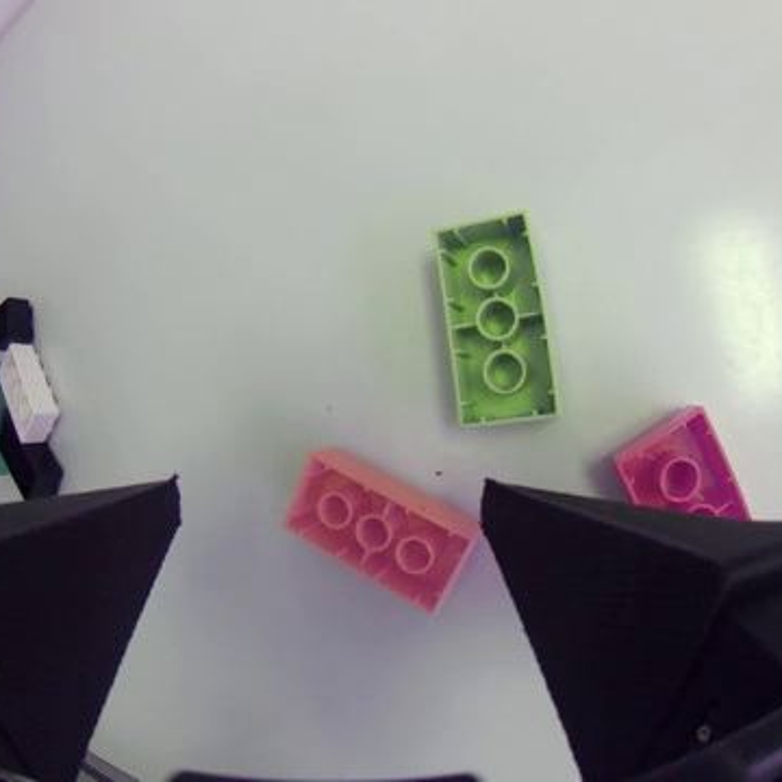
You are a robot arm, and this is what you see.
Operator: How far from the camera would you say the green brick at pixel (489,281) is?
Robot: 14.8 cm
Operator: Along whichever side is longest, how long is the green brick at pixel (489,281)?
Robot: 6.2 cm
